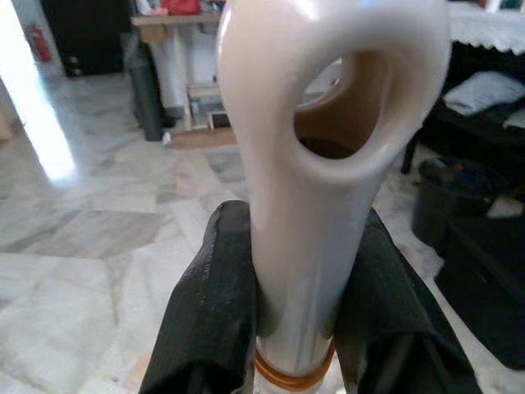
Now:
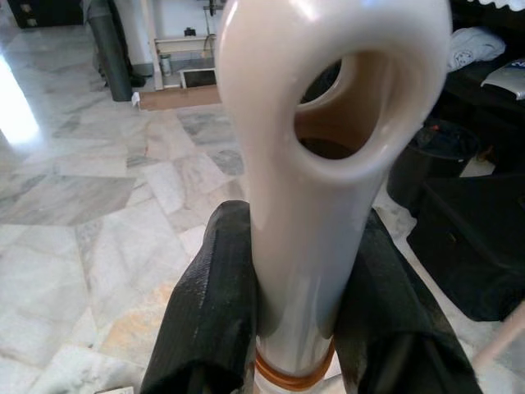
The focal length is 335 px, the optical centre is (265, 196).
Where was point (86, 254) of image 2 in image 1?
[115, 287]
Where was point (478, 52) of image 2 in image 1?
[499, 94]
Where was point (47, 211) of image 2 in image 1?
[81, 244]
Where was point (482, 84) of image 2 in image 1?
[505, 126]
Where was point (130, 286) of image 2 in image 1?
[156, 320]
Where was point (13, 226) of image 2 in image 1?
[49, 257]
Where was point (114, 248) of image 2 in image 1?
[142, 281]
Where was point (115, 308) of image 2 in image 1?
[140, 341]
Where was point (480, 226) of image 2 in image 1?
[511, 268]
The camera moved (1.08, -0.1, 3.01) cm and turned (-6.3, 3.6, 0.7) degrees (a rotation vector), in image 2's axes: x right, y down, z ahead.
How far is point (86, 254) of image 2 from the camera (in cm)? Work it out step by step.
Match in image 1: (115, 287)
Lens distortion: small
Corrected for the turn = (115, 287) rotated by (6.3, -3.6, -0.7) degrees = (94, 253)
Parallax in x = 94 - 86 = 8 px, too small to triangulate
Depth: about 110.8 cm
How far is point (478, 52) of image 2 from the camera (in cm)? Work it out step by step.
Match in image 1: (499, 94)
Lens distortion: small
Corrected for the turn = (499, 94) rotated by (6.3, -3.6, -0.7) degrees = (476, 55)
Parallax in y = 55 - 52 = 3 px, too small to triangulate
Depth: about 123.4 cm
